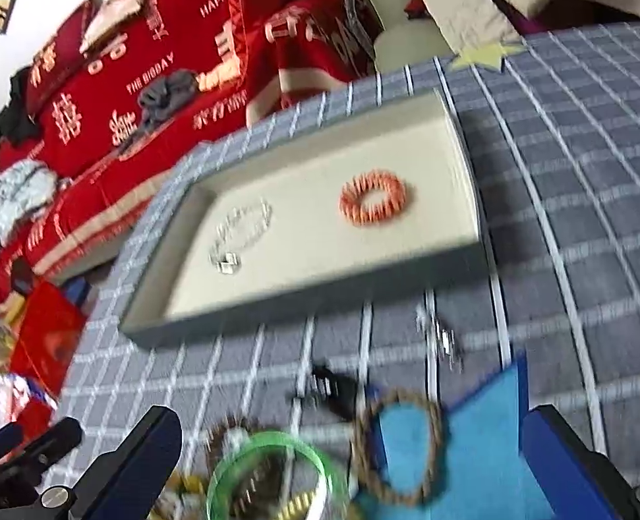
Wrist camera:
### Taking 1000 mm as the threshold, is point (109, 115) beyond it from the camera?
yes

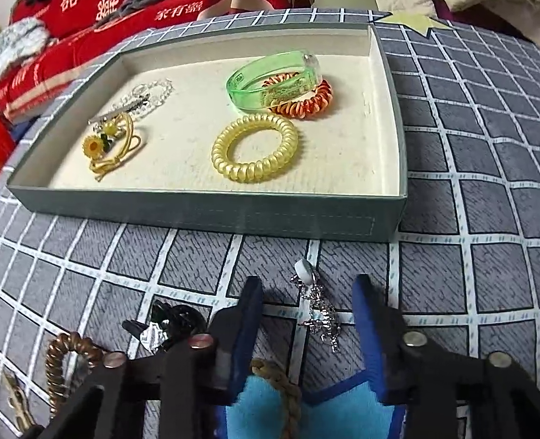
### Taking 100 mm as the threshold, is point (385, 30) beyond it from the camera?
yes

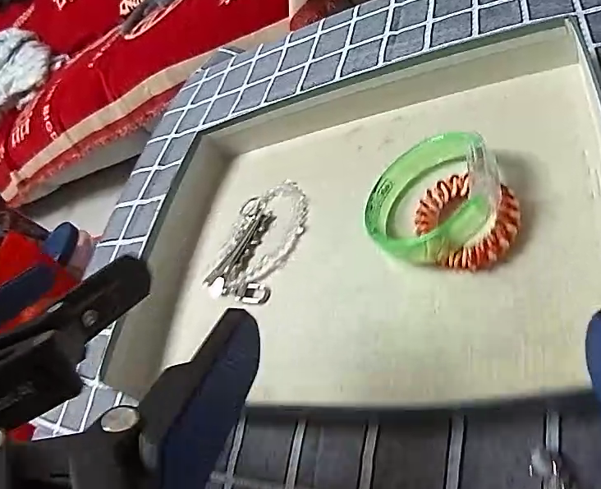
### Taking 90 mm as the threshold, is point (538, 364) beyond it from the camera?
yes

